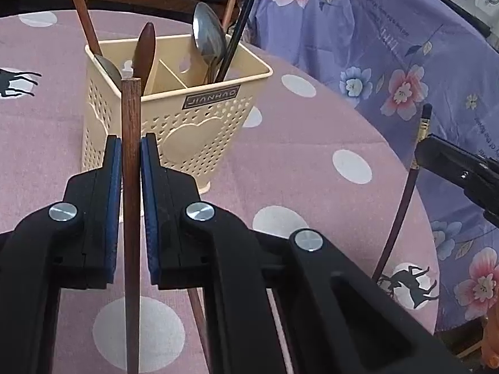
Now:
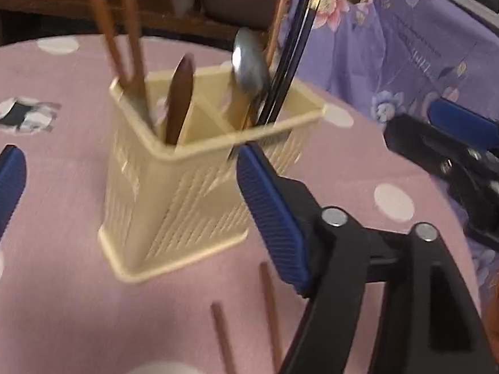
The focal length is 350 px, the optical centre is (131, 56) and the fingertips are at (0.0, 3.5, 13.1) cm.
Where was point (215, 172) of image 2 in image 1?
[172, 122]
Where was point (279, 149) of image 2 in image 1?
[229, 104]
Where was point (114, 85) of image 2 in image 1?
[87, 48]
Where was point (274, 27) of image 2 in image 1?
out of view
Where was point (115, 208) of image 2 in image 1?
[90, 156]
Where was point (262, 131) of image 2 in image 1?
[212, 86]
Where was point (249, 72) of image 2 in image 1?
[207, 38]
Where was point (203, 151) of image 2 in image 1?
[158, 99]
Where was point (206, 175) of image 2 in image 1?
[165, 124]
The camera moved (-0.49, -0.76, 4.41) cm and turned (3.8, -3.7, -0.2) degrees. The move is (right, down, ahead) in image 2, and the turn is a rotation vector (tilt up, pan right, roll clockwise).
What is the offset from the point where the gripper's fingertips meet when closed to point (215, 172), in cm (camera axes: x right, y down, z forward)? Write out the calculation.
Same point in image 1: (172, 122)
Lens distortion: too large to triangulate
Depth: about 19.0 cm
Right of the camera: about 4.8 cm
Down from the camera: about 6.7 cm
From the fingertips = (right, down, depth) - fingertips = (4.8, 6.7, 19.0) - (0.0, 3.5, 13.1) = (4.8, 3.2, 5.9) cm
Between the fingers? no
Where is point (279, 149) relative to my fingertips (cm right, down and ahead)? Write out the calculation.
Same point in image 1: (229, 104)
Lens distortion: too large to triangulate
Depth: about 21.2 cm
Right of the camera: about 9.8 cm
Down from the camera: about 6.2 cm
From the fingertips = (right, down, depth) - fingertips = (9.8, 6.2, 21.2) - (0.0, 3.5, 13.1) = (9.8, 2.7, 8.1) cm
Between the fingers? no
